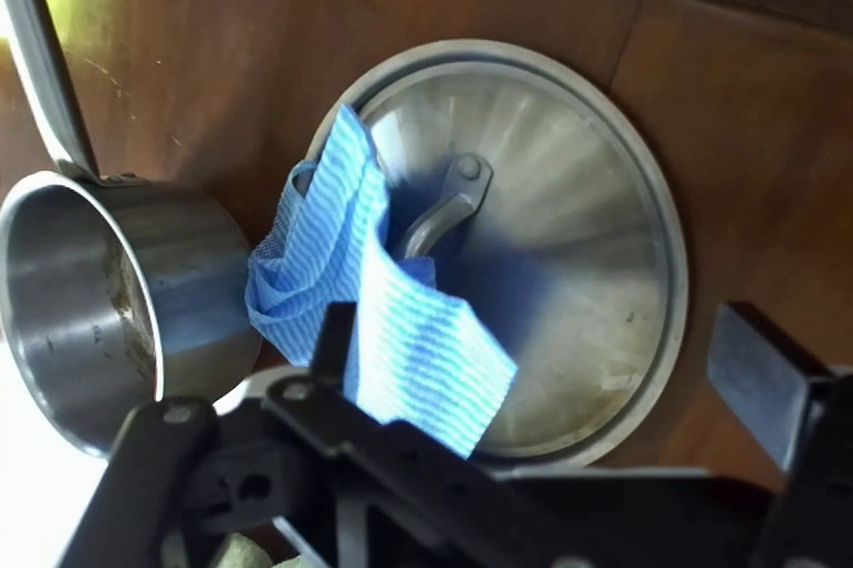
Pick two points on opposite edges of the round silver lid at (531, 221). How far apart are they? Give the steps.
True span ≈ 17.9 cm
Endpoints: (455, 40), (623, 438)
Apparent span = √((623 - 455)² + (438 - 40)²) = 432 px
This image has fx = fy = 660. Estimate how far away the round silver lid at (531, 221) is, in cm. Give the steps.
Depth = focal length · true span / apparent span = 660 · 17.9 / 432 = 27.3 cm
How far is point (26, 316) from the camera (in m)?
0.394
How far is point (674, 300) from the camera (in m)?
0.248
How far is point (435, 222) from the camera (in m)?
0.280
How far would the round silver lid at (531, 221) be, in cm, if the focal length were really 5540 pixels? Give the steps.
Depth = focal length · true span / apparent span = 5540 · 17.9 / 432 = 229.6 cm
